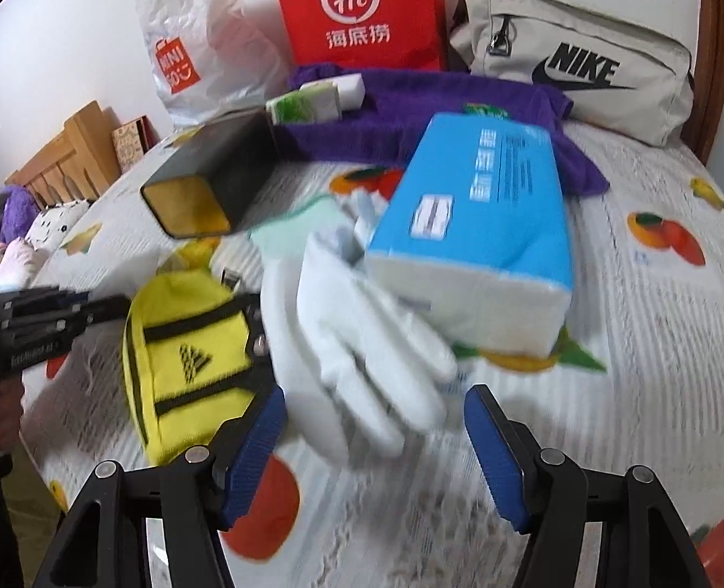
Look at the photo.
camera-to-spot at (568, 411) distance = 12.7 centimetres.
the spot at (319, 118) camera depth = 33.0 centimetres.
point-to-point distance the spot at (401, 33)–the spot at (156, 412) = 49.9 centimetres.
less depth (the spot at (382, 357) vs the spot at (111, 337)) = The spot at (382, 357).
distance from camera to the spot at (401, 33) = 35.8 centimetres.
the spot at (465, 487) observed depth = 11.7 centimetres.
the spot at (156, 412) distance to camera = 12.7 centimetres.
